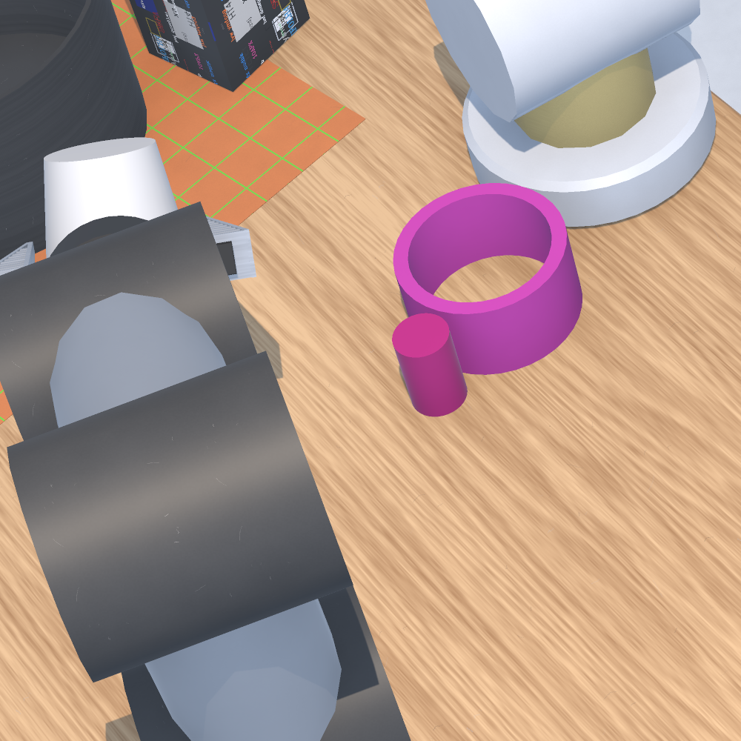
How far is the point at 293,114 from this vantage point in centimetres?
183.0

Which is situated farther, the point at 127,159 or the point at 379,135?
the point at 379,135

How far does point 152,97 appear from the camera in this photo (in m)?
1.865

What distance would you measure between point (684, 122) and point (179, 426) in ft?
2.002

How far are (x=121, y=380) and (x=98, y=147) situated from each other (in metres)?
0.434

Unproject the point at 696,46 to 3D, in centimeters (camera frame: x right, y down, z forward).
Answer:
(30.6, -30.4, 301.0)

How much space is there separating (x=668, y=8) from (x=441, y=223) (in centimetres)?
16.4

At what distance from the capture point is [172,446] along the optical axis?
3.807ft

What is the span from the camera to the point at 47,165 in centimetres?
163.3

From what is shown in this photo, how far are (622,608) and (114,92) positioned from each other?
0.450 meters

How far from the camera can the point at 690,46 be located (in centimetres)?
174.8

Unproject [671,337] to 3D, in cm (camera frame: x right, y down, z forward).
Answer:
(15.6, -1.7, 165.8)

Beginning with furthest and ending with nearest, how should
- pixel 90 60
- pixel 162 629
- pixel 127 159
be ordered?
pixel 90 60 → pixel 127 159 → pixel 162 629

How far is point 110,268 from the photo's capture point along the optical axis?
4.366ft

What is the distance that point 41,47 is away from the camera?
1.910m

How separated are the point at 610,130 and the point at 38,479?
620 millimetres

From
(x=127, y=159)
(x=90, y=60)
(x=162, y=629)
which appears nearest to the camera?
(x=162, y=629)

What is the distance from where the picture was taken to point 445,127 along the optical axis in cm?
179.6

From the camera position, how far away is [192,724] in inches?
50.18

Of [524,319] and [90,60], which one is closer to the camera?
[524,319]

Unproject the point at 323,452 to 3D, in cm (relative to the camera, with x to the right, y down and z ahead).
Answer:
(-2.4, 4.2, 165.9)

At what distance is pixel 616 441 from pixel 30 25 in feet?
1.648

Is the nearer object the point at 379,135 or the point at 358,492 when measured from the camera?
the point at 358,492
